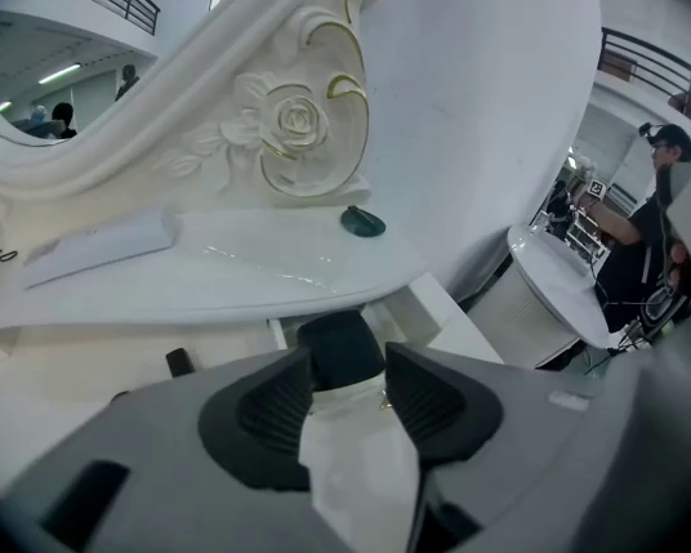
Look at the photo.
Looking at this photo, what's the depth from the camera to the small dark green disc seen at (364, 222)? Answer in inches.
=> Around 8.4 inches.
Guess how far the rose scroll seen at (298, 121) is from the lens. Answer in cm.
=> Roughly 13.5 centimetres from the viewpoint.
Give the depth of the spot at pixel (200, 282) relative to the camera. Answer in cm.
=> The depth is 12.3 centimetres.
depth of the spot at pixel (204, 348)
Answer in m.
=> It's roughly 0.173 metres from the lens.
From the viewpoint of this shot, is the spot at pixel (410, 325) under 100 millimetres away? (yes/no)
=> No.
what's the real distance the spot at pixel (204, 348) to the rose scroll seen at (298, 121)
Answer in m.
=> Just about 0.238 metres.
